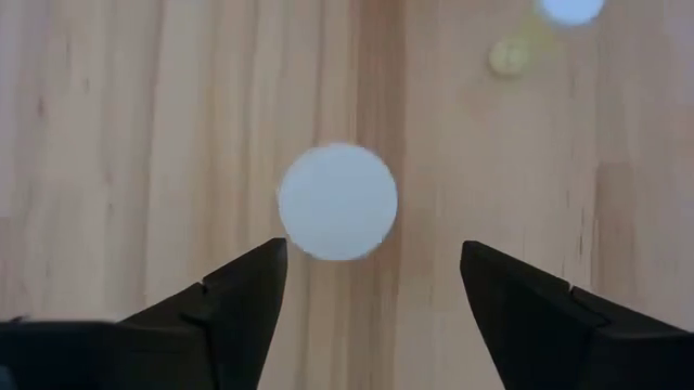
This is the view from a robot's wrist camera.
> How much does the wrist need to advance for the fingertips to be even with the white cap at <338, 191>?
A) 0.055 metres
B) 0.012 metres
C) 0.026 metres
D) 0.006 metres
C)
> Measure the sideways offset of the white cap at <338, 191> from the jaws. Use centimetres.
left by 1.4 centimetres
